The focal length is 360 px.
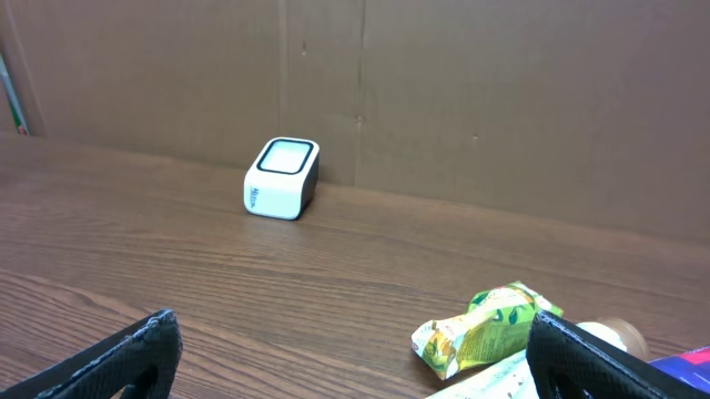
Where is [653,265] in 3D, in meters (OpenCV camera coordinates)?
(0.405, 0.091, 0.478)

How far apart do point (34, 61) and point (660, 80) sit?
1.17 meters

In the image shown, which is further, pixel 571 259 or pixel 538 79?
pixel 538 79

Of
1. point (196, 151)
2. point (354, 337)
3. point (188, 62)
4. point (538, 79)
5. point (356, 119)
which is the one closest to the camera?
point (354, 337)

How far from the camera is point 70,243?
44.9 cm

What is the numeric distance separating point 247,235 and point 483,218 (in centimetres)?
36.0

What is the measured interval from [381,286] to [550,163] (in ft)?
1.19

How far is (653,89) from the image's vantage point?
0.50m

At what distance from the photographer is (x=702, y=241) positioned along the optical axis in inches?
21.59

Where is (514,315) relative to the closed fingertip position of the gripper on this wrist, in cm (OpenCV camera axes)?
(13.7, 6.4, 20.8)

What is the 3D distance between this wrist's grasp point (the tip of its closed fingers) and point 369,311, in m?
0.29

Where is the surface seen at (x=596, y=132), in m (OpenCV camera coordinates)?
(0.368, -0.099, 0.537)

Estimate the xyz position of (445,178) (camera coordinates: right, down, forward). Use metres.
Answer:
(0.163, -0.033, 0.628)

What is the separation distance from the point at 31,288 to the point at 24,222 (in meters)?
0.17

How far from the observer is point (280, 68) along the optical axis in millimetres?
635

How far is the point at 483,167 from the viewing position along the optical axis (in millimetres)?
603

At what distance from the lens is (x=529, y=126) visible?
56.0 cm

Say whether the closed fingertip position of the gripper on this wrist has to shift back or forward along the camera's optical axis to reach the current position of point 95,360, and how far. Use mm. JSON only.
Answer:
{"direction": "back", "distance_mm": 28}

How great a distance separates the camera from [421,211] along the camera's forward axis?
23.03 inches

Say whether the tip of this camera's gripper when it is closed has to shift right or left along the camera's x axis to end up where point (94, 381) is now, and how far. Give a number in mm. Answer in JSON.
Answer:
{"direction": "left", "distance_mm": 47}

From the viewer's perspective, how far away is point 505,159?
588 millimetres

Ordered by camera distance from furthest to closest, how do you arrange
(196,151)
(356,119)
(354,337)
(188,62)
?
(196,151) > (188,62) > (356,119) > (354,337)

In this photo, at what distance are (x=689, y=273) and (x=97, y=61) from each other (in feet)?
3.54

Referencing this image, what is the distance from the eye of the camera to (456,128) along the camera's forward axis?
0.59 meters

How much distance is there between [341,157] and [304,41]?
0.685 feet

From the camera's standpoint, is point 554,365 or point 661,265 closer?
point 554,365
